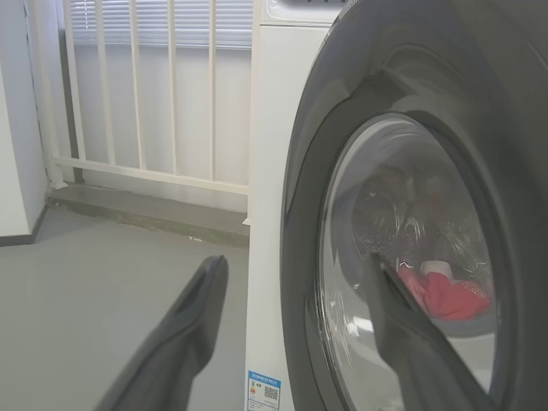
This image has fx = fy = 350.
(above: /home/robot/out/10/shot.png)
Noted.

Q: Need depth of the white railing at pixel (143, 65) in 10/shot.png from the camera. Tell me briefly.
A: Estimated at 1.33 metres.
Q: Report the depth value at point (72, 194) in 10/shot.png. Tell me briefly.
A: Somewhere near 1.60 metres.
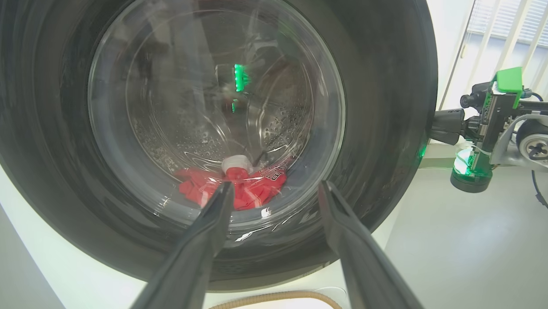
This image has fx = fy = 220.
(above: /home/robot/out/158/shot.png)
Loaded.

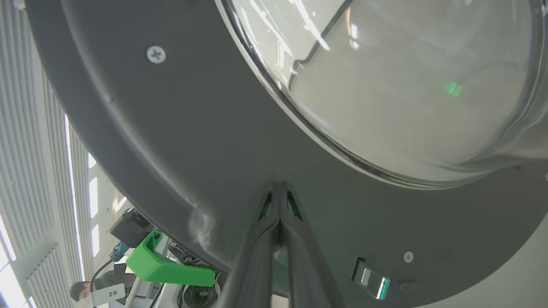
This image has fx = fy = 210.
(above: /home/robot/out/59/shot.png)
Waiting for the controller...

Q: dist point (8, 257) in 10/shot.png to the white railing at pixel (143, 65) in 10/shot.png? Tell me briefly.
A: Somewhere around 0.86 metres.
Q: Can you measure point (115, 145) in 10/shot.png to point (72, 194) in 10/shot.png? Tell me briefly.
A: Close to 0.33 metres.
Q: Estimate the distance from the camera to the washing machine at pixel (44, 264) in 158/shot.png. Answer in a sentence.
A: The washing machine at pixel (44, 264) in 158/shot.png sits about 0.30 metres away.
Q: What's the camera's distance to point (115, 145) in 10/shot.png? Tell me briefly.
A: Roughly 1.50 metres from the viewpoint.
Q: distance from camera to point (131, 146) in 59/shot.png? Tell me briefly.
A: Maybe 0.09 metres.
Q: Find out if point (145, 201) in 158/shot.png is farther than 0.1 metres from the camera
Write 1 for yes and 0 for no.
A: 1
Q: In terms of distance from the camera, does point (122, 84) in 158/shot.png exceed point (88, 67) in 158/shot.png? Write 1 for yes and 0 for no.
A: 1
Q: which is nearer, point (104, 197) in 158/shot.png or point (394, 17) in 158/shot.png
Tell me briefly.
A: Should be point (394, 17) in 158/shot.png.
